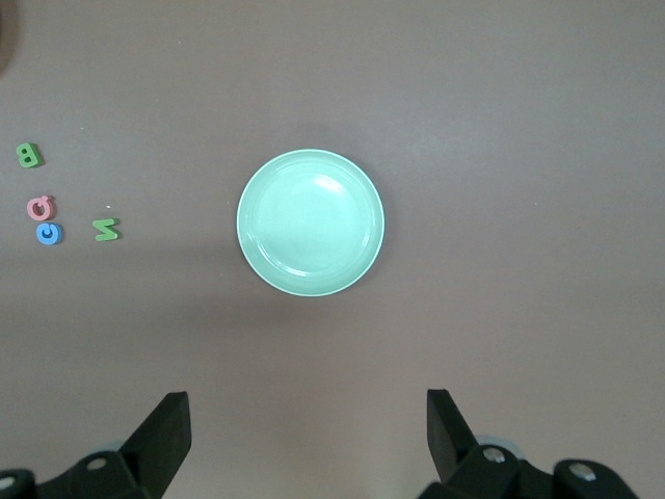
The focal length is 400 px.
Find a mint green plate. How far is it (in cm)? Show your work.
Position in the image: (310, 210)
Edges: (237, 222), (383, 222)
Size in pixels = 383 - 237 = 146 px
True size ≈ 19.7 cm
Distance = focal length × true size / size in pixels = 400 × 19.7 / 146 = 54.0 cm
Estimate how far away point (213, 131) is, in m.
0.548
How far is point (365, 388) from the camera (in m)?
0.601
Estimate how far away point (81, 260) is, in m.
0.581
